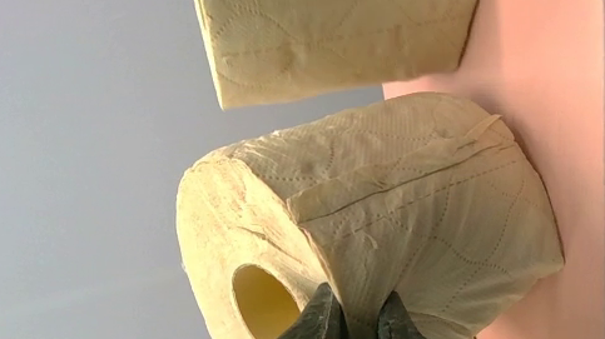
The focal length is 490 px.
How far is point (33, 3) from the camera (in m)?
0.449
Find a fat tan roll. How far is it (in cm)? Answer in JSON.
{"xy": [411, 195], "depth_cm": 14.5}
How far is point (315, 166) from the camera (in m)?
0.140
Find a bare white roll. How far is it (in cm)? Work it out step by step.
Location: (306, 16)
Edges: (199, 22), (470, 22)
Apparent size = 470 - 199 = 271 px
True size: about 10.6 cm
Distance from the camera = focal length * true size / apparent size = 490 * 10.6 / 271 = 19.2 cm
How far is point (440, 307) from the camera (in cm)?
15.7
